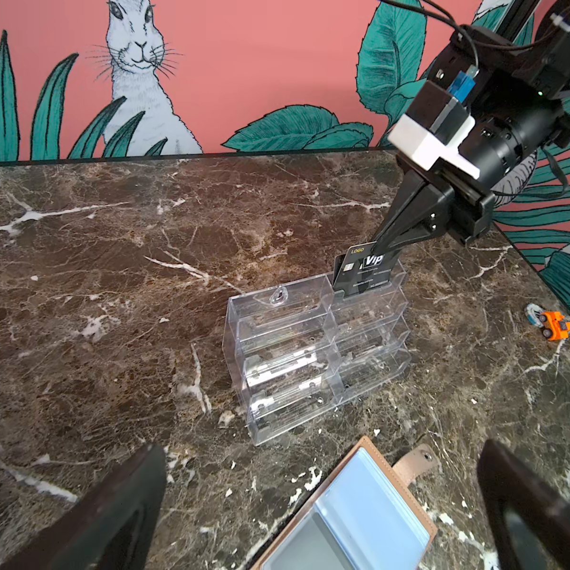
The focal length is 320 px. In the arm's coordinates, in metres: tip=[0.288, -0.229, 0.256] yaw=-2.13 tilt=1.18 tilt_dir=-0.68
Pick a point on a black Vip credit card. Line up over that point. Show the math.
Black Vip credit card: at (361, 270)
Going straight down, the gripper lands at: (237, 526)
Gap right in the picture ≈ 0.086 m
Gap up in the picture ≈ 0.202 m
Picture right, in the arm's axes = (cos(yaw), sin(yaw)) = (cos(-2.13), sin(-2.13)) = (-0.531, -0.848)
Picture up, in the arm's axes = (-sin(yaw), cos(yaw)) = (0.848, -0.531)
Move = gap right × picture right + gap up × picture up = 0.086 × (-0.531, -0.848) + 0.202 × (0.848, -0.531) = (0.126, -0.180) m
Goal = tip + move = (0.288, -0.229) + (0.126, -0.180) = (0.414, -0.409) m
Distance to move = √(0.126² + (-0.180)²) = 0.220 m
Lined up before the move (within 0.02 m)? 0.220 ≥ 0.02, so no
